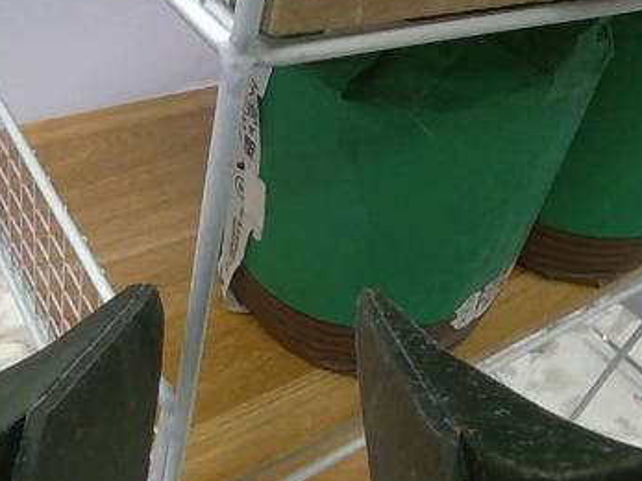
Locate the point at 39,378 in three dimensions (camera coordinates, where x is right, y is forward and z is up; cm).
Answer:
(-3.8, 9.5, -1.8)

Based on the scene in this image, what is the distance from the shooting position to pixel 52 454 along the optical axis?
0.081 meters

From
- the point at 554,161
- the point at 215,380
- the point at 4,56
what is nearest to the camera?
the point at 554,161

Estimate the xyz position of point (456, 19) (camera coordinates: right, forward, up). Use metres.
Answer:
(0.022, 0.121, 0.037)

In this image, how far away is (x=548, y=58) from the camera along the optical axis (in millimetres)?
194

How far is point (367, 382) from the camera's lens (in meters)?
0.120

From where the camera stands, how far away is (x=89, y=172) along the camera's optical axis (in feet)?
1.000

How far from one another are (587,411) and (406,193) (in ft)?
1.549

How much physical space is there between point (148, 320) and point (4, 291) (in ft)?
1.512

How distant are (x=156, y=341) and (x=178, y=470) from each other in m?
0.045

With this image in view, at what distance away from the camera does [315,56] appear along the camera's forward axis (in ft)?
0.351

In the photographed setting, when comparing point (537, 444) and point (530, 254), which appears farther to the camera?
point (530, 254)

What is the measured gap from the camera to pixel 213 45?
4.05 inches

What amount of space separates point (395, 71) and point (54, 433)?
135mm

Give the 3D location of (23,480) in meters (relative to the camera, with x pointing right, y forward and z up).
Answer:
(-0.030, 0.072, -0.024)

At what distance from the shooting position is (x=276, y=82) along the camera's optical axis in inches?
7.74

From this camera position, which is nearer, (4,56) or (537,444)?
(537,444)

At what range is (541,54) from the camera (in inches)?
7.64

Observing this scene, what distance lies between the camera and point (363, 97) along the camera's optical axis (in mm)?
185

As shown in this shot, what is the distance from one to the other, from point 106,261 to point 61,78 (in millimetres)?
452

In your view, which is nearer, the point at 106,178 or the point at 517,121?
the point at 517,121

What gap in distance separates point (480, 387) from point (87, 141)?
0.264 m

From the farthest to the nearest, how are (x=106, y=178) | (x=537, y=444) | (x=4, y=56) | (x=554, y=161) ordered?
(x=4, y=56)
(x=106, y=178)
(x=554, y=161)
(x=537, y=444)
